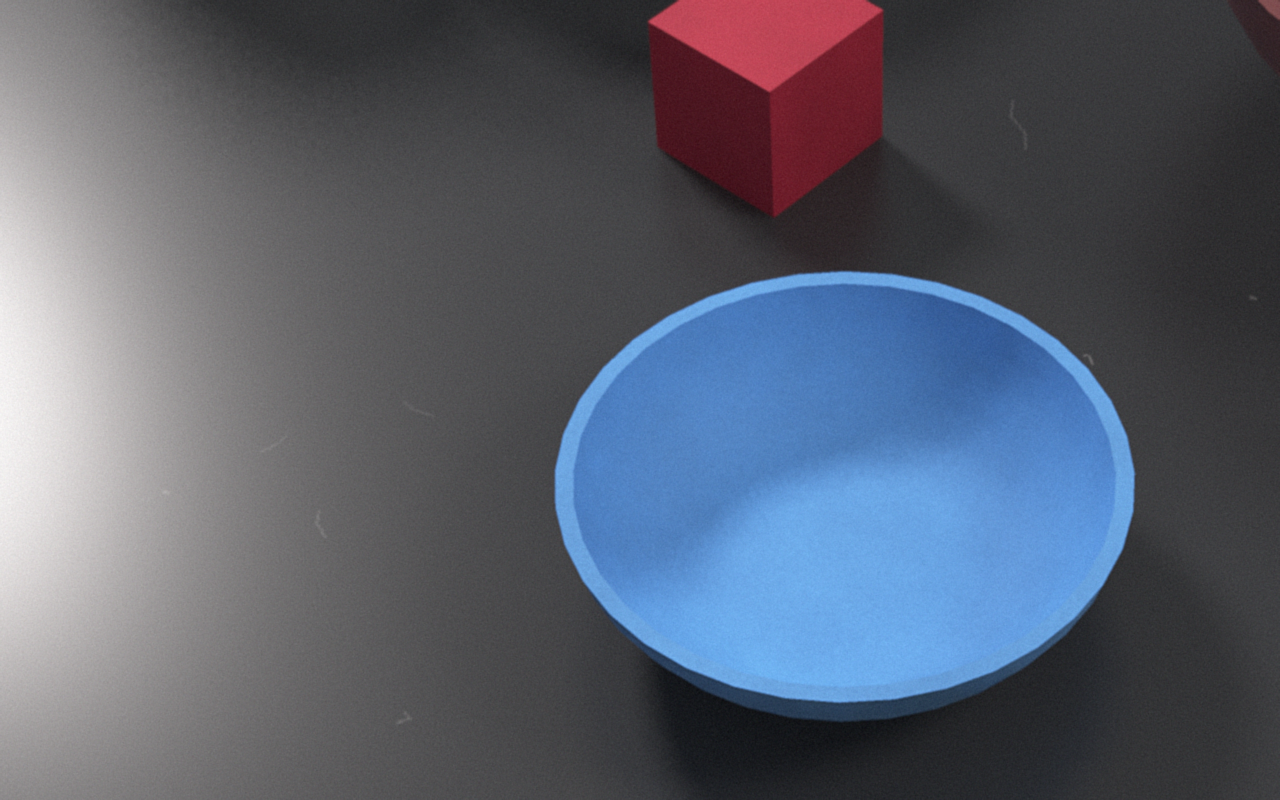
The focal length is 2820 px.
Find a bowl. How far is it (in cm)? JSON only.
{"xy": [844, 494], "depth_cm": 49.4}
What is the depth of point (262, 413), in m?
0.522
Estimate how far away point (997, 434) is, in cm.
49.4
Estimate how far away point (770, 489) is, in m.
0.496
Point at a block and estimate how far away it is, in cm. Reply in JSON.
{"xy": [767, 91], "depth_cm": 52.8}
